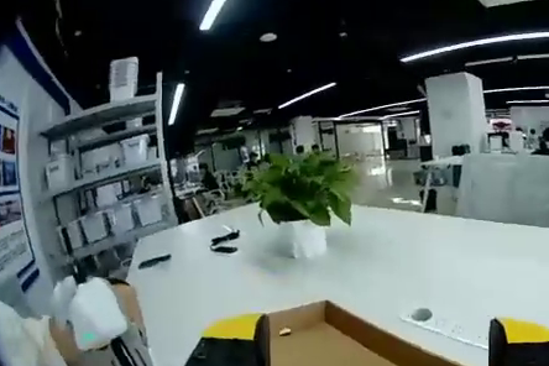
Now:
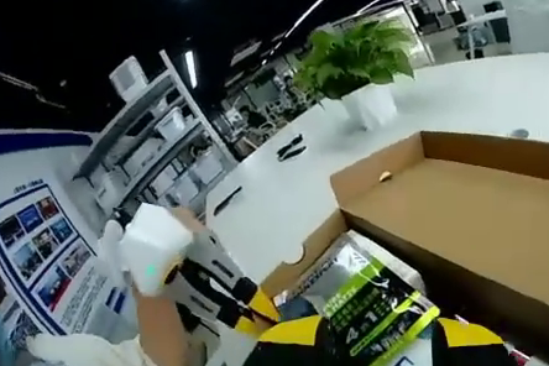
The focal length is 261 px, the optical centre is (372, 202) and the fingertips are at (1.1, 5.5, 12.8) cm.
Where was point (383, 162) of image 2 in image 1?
[287, 319]
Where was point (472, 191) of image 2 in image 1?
out of view
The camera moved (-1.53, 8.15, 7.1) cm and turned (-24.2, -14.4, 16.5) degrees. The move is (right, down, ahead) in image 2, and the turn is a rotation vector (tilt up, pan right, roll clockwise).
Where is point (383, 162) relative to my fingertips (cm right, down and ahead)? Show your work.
Match in image 1: (287, 319)
Lens distortion: too large to triangulate
Depth by eye ≈ 33.4 cm
Right of the camera = (x - centre x) · depth / focal length = (383 - 372) · 33.4 / 261 = 1.4 cm
Down from the camera = (y - centre y) · depth / focal length = (162 - 202) · 33.4 / 261 = -5.1 cm
From the fingertips = (right, down, depth) - fingertips = (1.4, -5.1, 33.4) - (1.1, 5.5, 12.8) = (0.3, -10.6, 20.6) cm
Is that point where the fingertips would close? no
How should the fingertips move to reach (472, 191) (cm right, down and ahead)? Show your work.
Match in image 1: out of view, so can't triangulate
Depth by eye ≈ 25.4 cm
Right of the camera ≈ 10.3 cm
Down from the camera ≈ -1.2 cm
From the fingertips = (right, down, depth) - fingertips = (10.3, -1.2, 25.4) - (1.1, 5.5, 12.8) = (9.2, -6.7, 12.6) cm
Is that point where the fingertips would close? no
